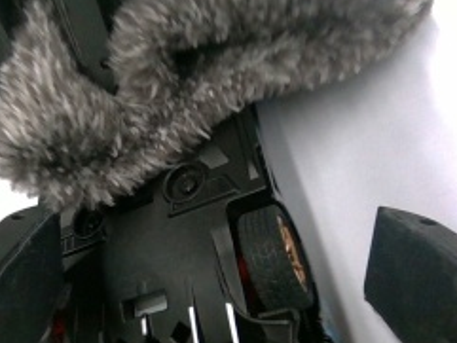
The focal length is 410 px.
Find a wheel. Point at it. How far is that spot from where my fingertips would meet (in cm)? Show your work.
Where the fingertips would meet: pixel (206, 221), depth ≈ 11.2 cm
Wheel: pixel (279, 271), depth ≈ 8.3 cm
Forward = object depth − fingertip depth = 8.3 − 11.2 = -2.9 cm
Right of the fingertips ≈ 1.3 cm
Down from the fingertips ≈ 0.9 cm
Total distance = √(forward² + right² + down²) = √((-2.9)² + 1.3² + 0.9²) = 3.3 cm
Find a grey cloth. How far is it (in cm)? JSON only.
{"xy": [291, 27], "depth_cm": 9.4}
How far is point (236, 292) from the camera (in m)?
0.083
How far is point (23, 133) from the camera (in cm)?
8.2
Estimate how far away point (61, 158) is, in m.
0.088
